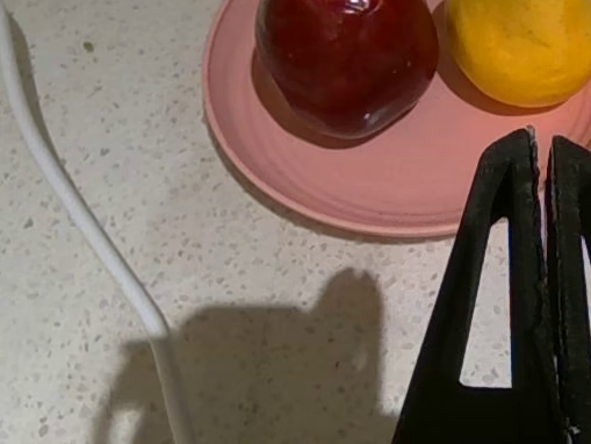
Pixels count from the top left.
Prompt: depth of the pink plate @ x=397, y=172
Use centimetres. Digits only.
Response: 33.1

Prompt: Judging by depth only, is the spot at pixel x=95, y=329 nearer to the viewer than the spot at pixel x=11, y=105?
Response: yes

Prompt: Camera distance of the spot at pixel x=460, y=137 (centimetres)? Digits only.
Response: 33.1

Prompt: Is the spot at pixel x=121, y=18 more remote from the camera than the spot at pixel x=573, y=40?
Response: yes

